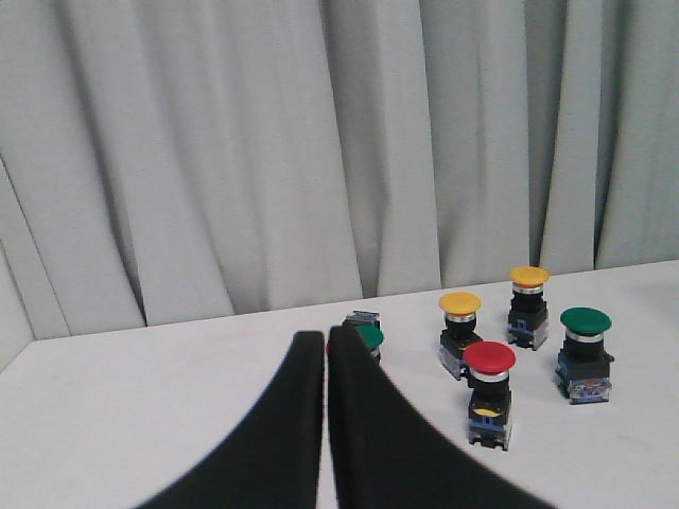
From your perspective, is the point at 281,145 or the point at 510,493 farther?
the point at 281,145

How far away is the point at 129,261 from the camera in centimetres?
65.8

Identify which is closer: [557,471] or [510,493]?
[510,493]

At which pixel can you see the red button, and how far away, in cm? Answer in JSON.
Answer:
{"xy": [488, 360], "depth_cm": 39.8}

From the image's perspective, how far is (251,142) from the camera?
60.6cm

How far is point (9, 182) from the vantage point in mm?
593

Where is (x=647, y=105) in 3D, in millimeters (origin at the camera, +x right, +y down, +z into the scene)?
(357, -146, 609)

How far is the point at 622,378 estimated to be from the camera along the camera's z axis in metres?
0.477

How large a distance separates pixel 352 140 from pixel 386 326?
227mm

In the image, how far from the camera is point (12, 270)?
25.06 inches

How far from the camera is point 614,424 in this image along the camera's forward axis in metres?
0.424

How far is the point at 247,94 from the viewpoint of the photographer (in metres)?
0.584

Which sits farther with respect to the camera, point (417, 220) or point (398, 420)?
point (417, 220)

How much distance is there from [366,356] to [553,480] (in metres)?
0.355

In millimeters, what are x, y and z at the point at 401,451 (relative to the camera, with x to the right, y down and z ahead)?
(8, 29, 69)

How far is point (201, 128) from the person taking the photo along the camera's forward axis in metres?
0.612

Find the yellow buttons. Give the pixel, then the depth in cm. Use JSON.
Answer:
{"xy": [458, 303], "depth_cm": 48.6}

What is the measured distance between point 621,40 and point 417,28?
0.243m

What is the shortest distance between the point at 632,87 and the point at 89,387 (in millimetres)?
698
